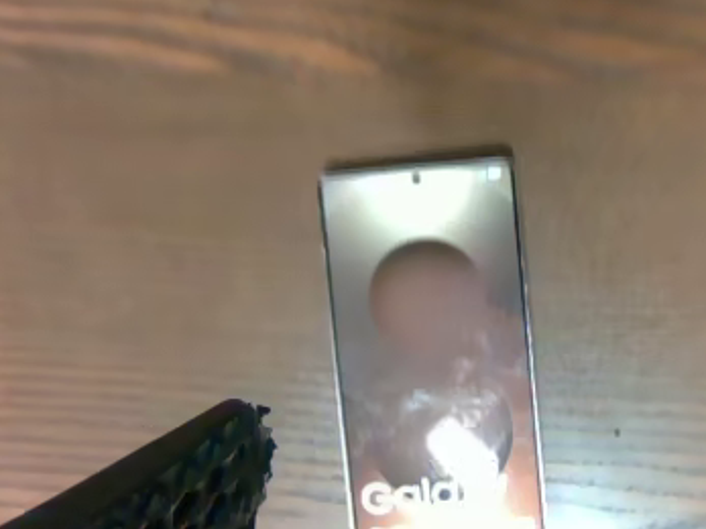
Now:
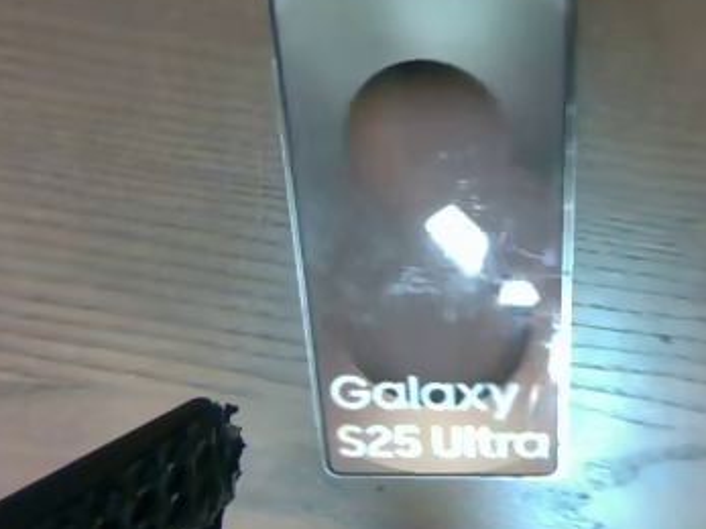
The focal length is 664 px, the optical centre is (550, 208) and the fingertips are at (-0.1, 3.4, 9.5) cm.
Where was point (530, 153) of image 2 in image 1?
[498, 295]
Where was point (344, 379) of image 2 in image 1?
[372, 487]
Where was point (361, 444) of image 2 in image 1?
out of view
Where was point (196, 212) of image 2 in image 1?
[264, 365]
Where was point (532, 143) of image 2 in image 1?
[498, 288]
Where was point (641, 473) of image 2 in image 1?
out of view
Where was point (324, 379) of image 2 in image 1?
[356, 489]
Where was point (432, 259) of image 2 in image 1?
[433, 381]
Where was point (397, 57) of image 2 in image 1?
[404, 238]
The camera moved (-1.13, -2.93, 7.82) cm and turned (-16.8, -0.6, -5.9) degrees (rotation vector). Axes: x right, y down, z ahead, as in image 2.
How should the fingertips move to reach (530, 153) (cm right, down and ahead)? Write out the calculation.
Same point in image 1: (498, 295)
Lens distortion: small
Corrected for the turn = (498, 295) rotated by (16.8, 0.6, 5.9) degrees = (506, 94)
Parallax in y = 94 - 153 = -59 px
Pixels from centre = 94 - 208 = -114 px
Depth = (focal length · move down - pixels from centre · move ahead) / parallax = (664 · (-2.93) - (-114) · 7.82) / (-59) = (-1945.52 - (-891.48)) / (-59) = -1054.04 / (-59) = 17.9 cm
Right of the camera = (x - centre x) · depth / focal length = (530 - 550) · 17.9 / 664 = -0.5 cm
Down from the camera = (y - centre y) · depth / focal length = (153 - 208) · 17.9 / 664 = -1.5 cm
Offset = (right, down, depth) - fingertips = (-0.5, -1.5, 17.9) - (-0.1, 3.4, 9.5) = (-0.4, -4.9, 8.4) cm
Would closing now pinch that exact spot? no
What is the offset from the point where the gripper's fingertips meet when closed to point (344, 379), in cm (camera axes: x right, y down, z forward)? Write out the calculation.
Same point in image 1: (372, 487)
Lens distortion: small
Corrected for the turn = (372, 487) rotated by (16.8, 0.6, 5.9) degrees = (375, 260)
Parallax in y = 260 - 379 = -119 px
Pixels from centre = 260 - 208 = 52 px
Depth = (focal length · move down - pixels from centre · move ahead) / parallax = (664 · (-2.93) - 52 · 7.82) / (-119) = (-1945.52 - 406.64) / (-119) = -2352.16 / (-119) = 19.8 cm
Right of the camera = (x - centre x) · depth / focal length = (344 - 550) · 19.8 / 664 = -6.1 cm
Down from the camera = (y - centre y) · depth / focal length = (379 - 208) · 19.8 / 664 = 5.1 cm
Offset = (right, down, depth) - fingertips = (-6.1, 5.1, 19.8) - (-0.1, 3.4, 9.5) = (-6.0, 1.7, 10.3) cm
Would closing now pinch that exact spot? no
